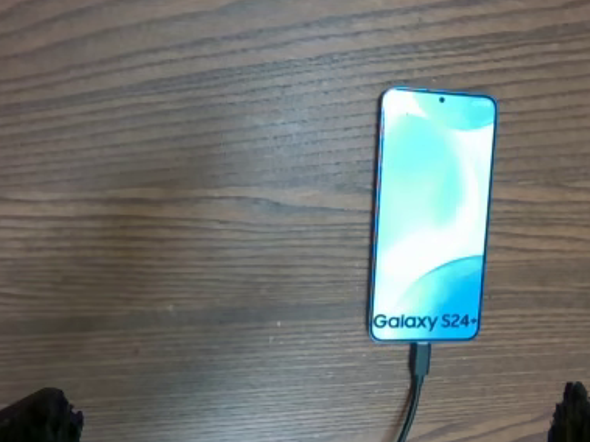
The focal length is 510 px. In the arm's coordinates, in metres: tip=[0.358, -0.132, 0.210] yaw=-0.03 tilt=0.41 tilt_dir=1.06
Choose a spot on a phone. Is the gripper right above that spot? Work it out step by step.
Phone: at (438, 122)
Going straight down, the gripper lands at: (247, 260)
Error right in the picture ≈ 0.115 m
Error up in the picture ≈ 0.086 m
Picture right, in the arm's axes = (cos(yaw), sin(yaw)) = (cos(-0.03), sin(-0.03)) = (1.000, -0.030)
Picture up, in the arm's axes = (-sin(yaw), cos(yaw)) = (0.030, 1.000)
Move = error right × picture right + error up × picture up = 0.115 × (1.000, -0.030) + 0.086 × (0.030, 1.000) = (0.118, 0.083) m
Target = tip + move = (0.358, -0.132) + (0.118, 0.083) = (0.476, -0.049) m
Length of the move = √(0.118² + 0.083²) = 0.144 m
Lined up (within 0.02 m)? 0.144 ≥ 0.02, so no
